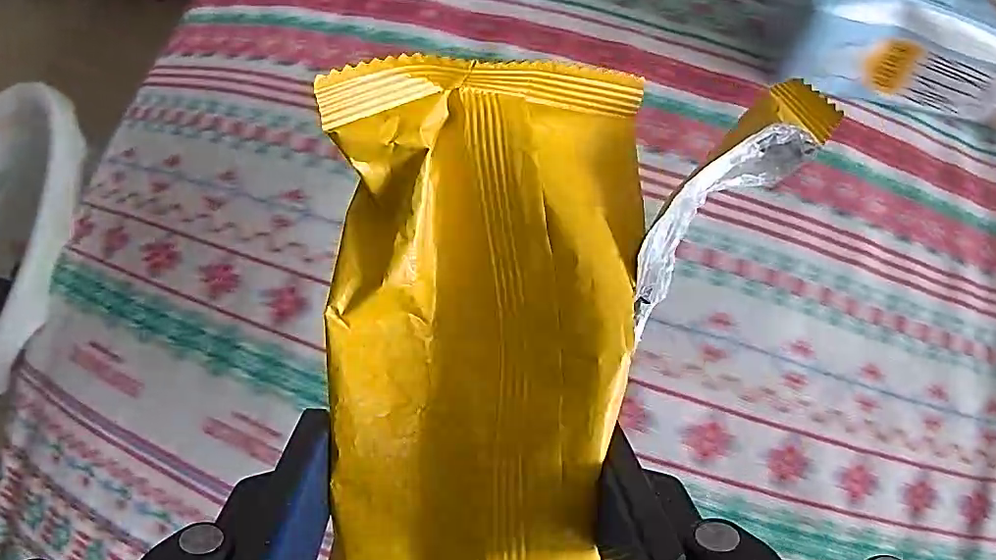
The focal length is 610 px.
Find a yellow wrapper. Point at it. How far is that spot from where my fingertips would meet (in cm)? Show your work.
Where the fingertips would meet: pixel (465, 436), depth ≈ 12.9 cm
Yellow wrapper: pixel (480, 334), depth ≈ 10.1 cm
Ahead = object depth - fingertip depth = 10.1 - 12.9 = -2.8 cm
Right of the fingertips ≈ 0.2 cm
Down from the fingertips ≈ -2.6 cm
Total distance = √(ahead² + right² + down²) = √((-2.8)² + 0.2² + (-2.6)²) = 3.8 cm
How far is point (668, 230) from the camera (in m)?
0.11
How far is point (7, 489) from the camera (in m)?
0.19
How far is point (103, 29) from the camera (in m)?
0.70
